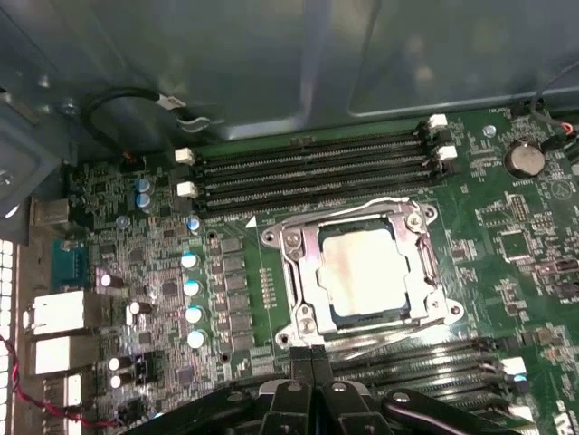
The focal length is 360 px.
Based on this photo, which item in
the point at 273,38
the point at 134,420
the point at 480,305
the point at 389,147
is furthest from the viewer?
the point at 389,147

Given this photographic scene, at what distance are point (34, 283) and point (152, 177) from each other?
0.08 m

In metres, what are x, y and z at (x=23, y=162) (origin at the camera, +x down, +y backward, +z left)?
(-0.024, -0.144, 0.108)

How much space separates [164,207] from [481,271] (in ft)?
0.60

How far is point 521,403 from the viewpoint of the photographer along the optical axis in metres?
0.17

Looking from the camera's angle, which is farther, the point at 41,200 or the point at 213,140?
the point at 213,140

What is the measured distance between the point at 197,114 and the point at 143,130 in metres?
0.03

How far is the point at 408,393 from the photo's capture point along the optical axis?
108 millimetres

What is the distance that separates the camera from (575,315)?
0.642 ft

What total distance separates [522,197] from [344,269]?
4.71 inches

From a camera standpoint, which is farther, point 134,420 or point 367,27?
point 134,420

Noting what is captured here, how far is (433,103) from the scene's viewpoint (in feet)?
0.71

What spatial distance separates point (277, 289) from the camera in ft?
0.64

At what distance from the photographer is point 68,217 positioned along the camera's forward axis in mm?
180

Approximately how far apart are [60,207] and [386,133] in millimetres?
186

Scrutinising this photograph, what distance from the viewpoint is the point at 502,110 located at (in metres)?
0.23

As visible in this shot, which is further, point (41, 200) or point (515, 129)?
point (515, 129)

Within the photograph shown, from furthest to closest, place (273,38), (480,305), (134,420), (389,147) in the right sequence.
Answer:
(389,147), (480,305), (134,420), (273,38)

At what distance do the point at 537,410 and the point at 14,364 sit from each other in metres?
0.25

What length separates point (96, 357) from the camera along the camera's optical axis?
18.2 cm

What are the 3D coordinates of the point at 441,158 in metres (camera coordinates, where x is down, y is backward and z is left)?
(-0.035, -0.200, -0.086)

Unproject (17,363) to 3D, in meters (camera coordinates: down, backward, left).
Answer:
(0.061, -0.152, 0.116)

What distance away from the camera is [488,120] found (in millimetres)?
227
